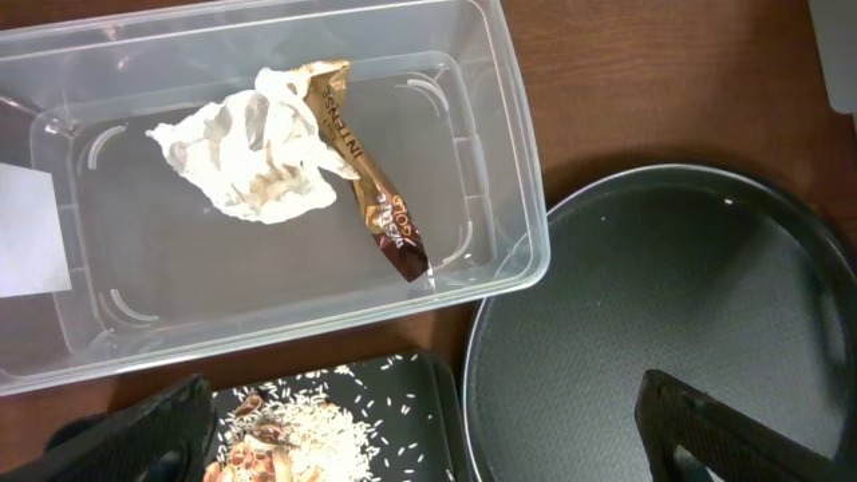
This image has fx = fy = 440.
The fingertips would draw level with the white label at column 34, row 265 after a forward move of 16.4 cm.
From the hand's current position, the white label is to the left.
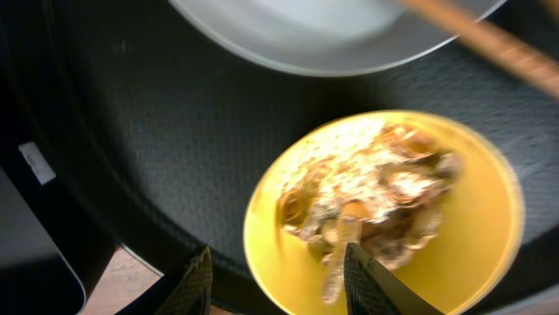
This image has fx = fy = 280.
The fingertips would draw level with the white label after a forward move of 6.9 cm.
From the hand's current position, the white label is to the left.
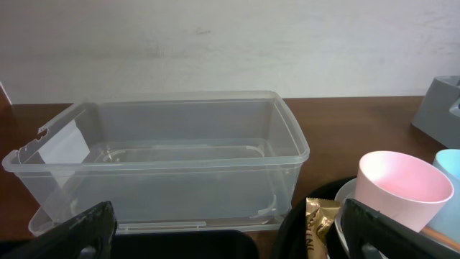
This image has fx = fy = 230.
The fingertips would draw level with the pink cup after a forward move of 13.0 cm.
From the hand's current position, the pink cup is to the right.
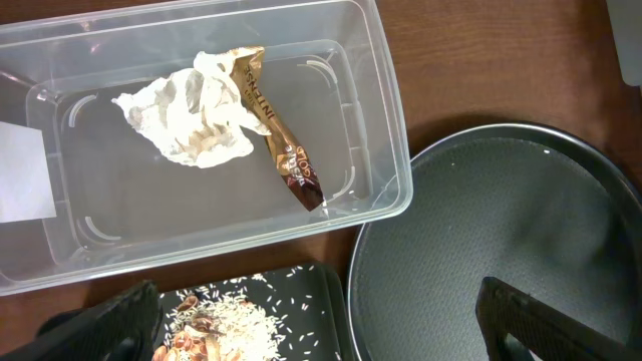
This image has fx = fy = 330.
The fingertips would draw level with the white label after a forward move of 17.0 cm.
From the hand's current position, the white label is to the left.
